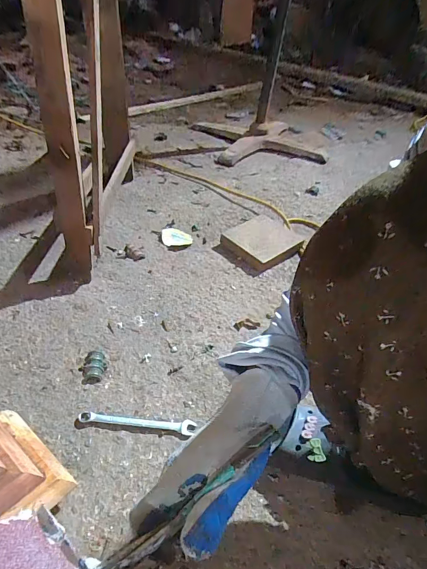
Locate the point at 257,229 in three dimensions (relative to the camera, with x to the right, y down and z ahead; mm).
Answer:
(107, -121, 954)

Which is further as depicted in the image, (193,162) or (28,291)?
(193,162)

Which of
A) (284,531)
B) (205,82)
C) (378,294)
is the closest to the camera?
(378,294)

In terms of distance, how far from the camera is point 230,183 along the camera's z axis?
1220 millimetres

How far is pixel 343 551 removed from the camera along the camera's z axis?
0.398 metres

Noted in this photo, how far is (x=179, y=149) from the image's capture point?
1410 millimetres

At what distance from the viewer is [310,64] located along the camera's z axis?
2373 mm

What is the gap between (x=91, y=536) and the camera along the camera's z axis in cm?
36.2

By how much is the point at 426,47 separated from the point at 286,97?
82.0 centimetres

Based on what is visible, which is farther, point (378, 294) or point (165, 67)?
point (165, 67)

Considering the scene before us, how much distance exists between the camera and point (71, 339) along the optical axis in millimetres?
602

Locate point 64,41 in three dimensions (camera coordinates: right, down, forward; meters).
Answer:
(-0.216, -0.331, 0.567)

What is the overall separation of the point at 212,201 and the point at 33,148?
0.677 meters

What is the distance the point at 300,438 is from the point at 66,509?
0.325 meters

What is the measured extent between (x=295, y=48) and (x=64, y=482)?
2551mm

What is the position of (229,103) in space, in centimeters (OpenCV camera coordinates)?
(6.2, -87.4, 205.6)

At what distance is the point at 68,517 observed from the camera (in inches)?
14.57

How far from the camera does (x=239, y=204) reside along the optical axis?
3.673 feet

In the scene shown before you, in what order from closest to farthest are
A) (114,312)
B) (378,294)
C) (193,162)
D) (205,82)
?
1. (378,294)
2. (114,312)
3. (193,162)
4. (205,82)

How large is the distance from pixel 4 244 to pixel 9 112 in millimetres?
1005

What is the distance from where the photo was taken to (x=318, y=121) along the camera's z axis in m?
2.146

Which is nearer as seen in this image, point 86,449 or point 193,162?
point 86,449

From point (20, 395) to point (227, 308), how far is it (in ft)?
1.390
